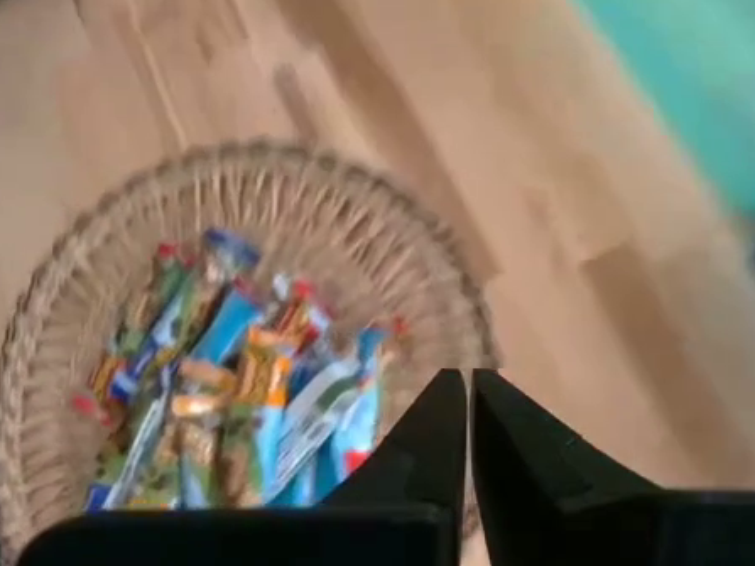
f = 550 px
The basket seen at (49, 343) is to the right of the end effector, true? No.
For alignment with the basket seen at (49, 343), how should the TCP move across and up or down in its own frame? Left: 28.5 cm, then down: 12.2 cm.
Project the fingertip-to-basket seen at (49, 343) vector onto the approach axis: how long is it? About 27.4 cm.
